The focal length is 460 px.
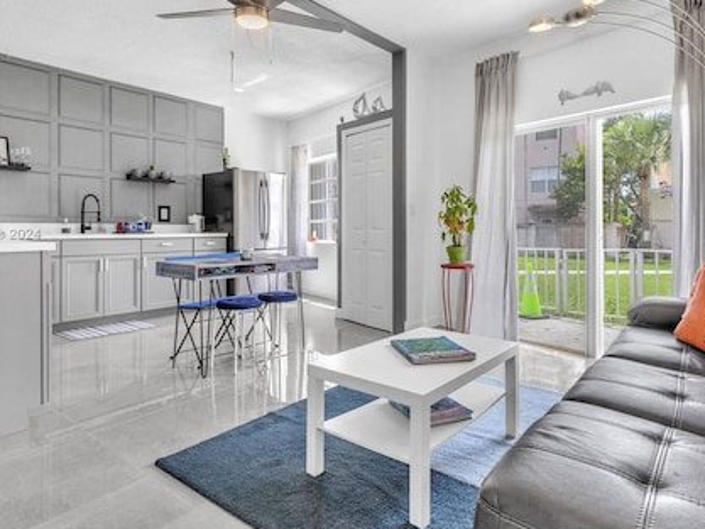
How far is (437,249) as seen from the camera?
468 cm

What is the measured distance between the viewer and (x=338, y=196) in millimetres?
5246

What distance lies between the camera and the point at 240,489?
1875 mm

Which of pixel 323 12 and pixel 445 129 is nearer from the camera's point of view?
pixel 323 12

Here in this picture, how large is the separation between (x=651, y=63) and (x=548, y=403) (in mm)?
2483

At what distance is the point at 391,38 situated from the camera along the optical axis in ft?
13.4

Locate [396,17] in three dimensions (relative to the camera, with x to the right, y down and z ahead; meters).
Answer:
(0.37, -2.05, 3.67)

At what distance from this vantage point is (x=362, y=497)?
5.95 feet

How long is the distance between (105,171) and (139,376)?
3.18 metres

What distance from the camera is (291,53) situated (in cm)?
449

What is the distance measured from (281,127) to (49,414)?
542 centimetres

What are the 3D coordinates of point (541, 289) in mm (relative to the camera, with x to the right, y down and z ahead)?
(1785, 225, 4292)

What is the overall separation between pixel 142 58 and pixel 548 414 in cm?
493

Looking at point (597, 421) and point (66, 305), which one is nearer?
point (597, 421)

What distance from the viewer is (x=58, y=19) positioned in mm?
3744

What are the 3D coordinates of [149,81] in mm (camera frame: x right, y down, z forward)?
(-2403, -2182, 5381)

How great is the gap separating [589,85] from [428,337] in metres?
2.61

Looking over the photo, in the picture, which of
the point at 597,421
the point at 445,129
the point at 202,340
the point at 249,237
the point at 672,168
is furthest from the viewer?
the point at 249,237

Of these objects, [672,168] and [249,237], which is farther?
[249,237]

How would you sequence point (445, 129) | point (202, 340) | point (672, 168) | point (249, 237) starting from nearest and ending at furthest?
point (672, 168) → point (202, 340) → point (445, 129) → point (249, 237)

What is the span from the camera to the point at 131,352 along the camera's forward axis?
12.7ft

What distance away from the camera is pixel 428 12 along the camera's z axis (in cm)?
356

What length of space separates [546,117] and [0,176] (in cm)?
532
